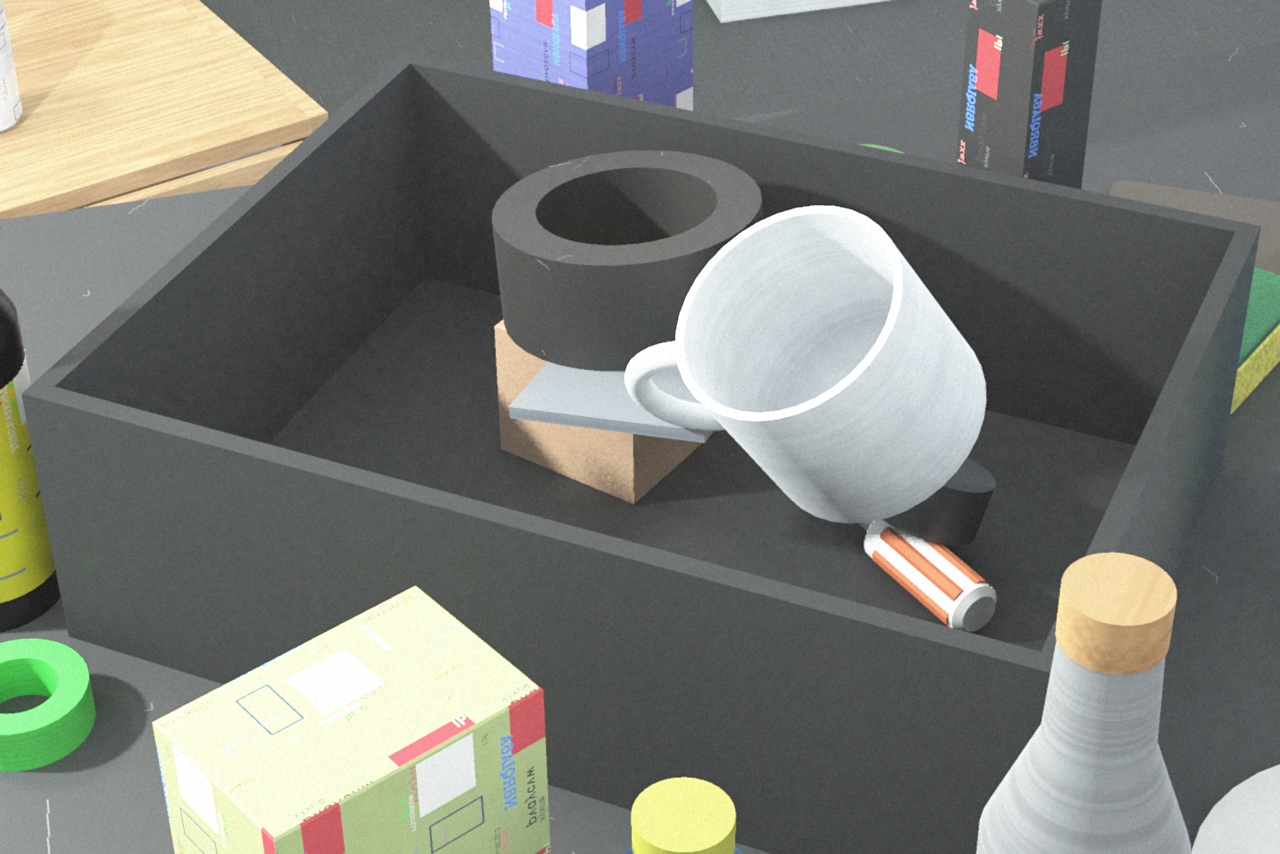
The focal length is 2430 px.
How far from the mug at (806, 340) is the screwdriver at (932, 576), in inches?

About 4.3 inches.

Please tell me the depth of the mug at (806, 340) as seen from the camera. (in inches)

About 37.1 inches.

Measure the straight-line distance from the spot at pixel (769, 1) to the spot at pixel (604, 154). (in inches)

About 85.4 inches.

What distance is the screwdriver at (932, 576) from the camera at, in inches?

About 38.1 inches.

